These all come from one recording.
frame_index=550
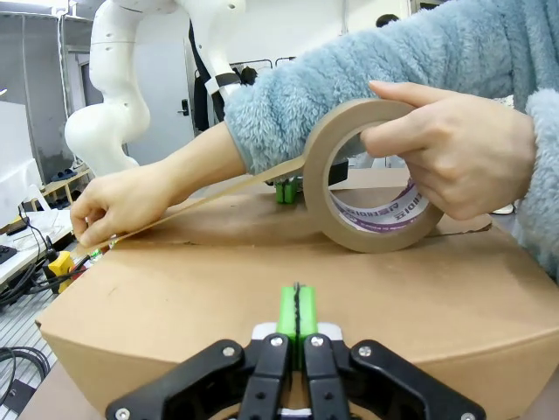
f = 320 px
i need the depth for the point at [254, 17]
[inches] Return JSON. {"result_in": 136.4}
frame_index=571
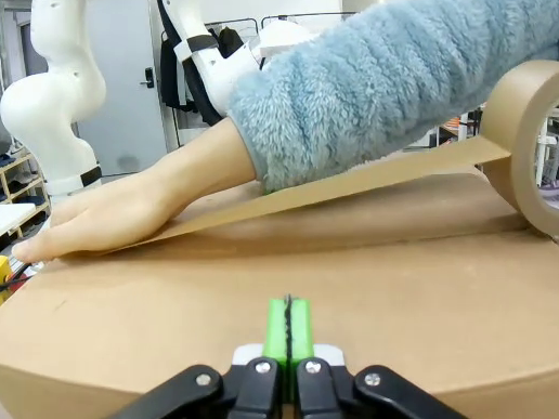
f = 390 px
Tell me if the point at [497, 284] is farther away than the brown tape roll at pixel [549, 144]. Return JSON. {"result": false}
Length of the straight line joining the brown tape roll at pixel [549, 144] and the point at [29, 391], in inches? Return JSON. {"result_in": 128.2}
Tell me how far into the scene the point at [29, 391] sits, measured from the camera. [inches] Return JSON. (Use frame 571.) {"result_in": 5.8}
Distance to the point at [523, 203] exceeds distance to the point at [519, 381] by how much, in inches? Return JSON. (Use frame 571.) {"result_in": 3.1}
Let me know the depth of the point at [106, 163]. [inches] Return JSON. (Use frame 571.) {"result_in": 159.7}
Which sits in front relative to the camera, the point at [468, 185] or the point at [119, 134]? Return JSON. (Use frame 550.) {"result": "point at [468, 185]"}
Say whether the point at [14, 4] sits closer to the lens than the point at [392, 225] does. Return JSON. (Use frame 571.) {"result": false}
